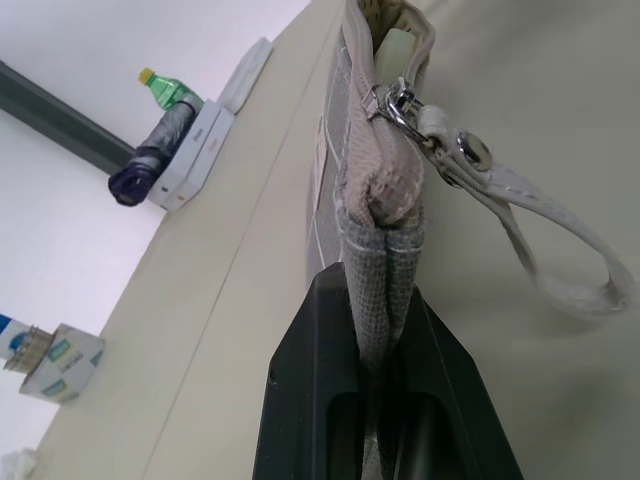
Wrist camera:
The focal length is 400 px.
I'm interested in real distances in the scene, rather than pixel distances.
Please compute the straight-line distance between the spot at <231, 124> and the spot at <238, 220>.
0.331 m
what depth is the spot at <377, 130> at
0.067 m
is the spot at <231, 124> behind the spot at <66, 100> depth-wise
(yes/no)
no
Depth check: is the spot at <357, 312> in front of the spot at <224, 333> from the camera's point of view? (yes/no)
yes
Distance between the spot at <224, 333> and the spot at <66, 100> please
0.899 m
Estimate depth: the spot at <238, 220>.
0.373 m
